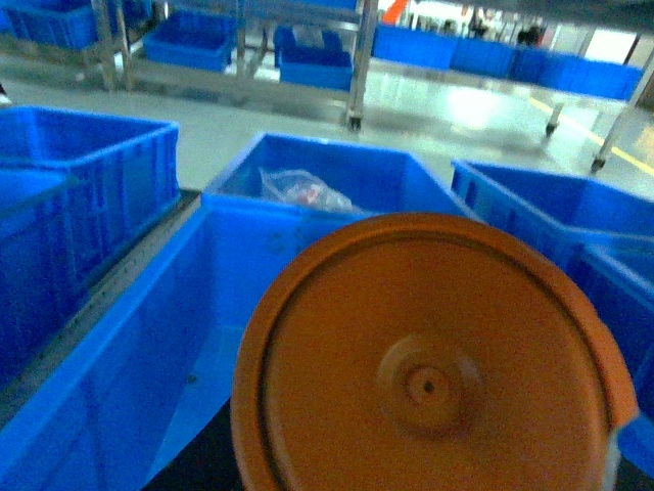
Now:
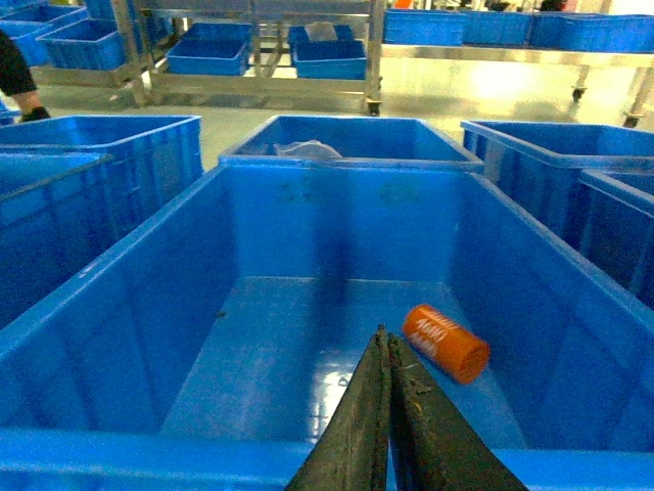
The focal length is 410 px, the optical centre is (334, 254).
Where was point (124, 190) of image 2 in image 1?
[87, 211]
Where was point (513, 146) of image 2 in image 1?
[511, 204]
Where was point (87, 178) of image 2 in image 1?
[45, 207]
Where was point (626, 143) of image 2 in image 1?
[609, 204]
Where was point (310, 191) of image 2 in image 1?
[302, 244]
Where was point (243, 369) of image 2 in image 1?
hidden
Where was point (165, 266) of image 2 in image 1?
[136, 357]
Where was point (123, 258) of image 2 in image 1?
[87, 374]
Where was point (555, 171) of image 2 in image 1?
[555, 240]
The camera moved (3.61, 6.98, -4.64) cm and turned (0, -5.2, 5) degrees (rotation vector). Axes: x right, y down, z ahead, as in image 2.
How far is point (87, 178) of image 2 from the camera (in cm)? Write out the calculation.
Same point in image 1: (45, 207)
Lens distortion: small
With the camera's turn undone = (45, 207) rotated by (0, 5.2, -5) degrees = (95, 232)
Disparity in y = 232 - 178 = 54 px
Pixels from centre = 232 - 254 = -22 px
Depth = (focal length * move down - pixels from centre * move ahead) / disparity = (410 * 6.98 - (-22) * (-4.64)) / 54 = (2861.8 - 102.08) / 54 = 2759.72 / 54 = 51.1 cm
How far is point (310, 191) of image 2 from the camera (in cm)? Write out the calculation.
Same point in image 1: (302, 244)
Lens distortion: small
With the camera's turn undone = (302, 244) rotated by (0, 5.2, -5) degrees = (338, 245)
Disparity in y = 245 - 191 = 54 px
Pixels from centre = 245 - 254 = -9 px
Depth = (focal length * move down - pixels from centre * move ahead) / disparity = (410 * 6.98 - (-9) * (-4.64)) / 54 = (2861.8 - 41.76) / 54 = 2820.04 / 54 = 52.2 cm
